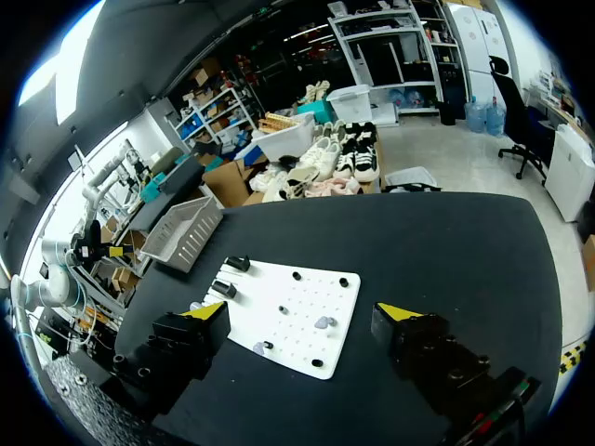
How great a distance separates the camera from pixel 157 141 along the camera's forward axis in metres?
3.495

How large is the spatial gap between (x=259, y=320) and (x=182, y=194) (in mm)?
1355

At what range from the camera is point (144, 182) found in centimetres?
254.9

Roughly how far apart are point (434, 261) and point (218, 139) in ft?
14.286

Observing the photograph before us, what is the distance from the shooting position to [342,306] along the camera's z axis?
254 millimetres

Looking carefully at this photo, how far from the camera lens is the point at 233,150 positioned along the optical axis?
10.604 ft

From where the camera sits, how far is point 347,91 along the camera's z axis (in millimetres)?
1148

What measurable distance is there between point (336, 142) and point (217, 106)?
3.209 meters

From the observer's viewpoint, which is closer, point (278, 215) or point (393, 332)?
point (393, 332)

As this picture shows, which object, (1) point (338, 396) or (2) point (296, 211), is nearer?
(1) point (338, 396)

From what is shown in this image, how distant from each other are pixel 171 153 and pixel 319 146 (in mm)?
3532

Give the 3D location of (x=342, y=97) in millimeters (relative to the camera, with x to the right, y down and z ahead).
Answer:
(270, -901, 1048)

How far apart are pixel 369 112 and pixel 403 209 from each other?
1.146m

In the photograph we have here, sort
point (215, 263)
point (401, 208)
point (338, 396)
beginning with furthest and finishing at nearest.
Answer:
point (215, 263) → point (401, 208) → point (338, 396)

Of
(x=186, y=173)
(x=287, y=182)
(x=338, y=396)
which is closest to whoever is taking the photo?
(x=338, y=396)

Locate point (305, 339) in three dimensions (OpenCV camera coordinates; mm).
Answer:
(5, 146, 241)

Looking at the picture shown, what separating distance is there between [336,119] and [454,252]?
1.339 metres

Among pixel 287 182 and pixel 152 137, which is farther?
pixel 152 137

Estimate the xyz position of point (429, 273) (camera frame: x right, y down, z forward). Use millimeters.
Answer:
(183, 58, 236)

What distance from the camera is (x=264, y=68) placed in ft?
9.072

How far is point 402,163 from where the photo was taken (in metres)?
1.631

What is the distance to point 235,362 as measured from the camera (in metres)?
0.258

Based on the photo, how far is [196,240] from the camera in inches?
19.71
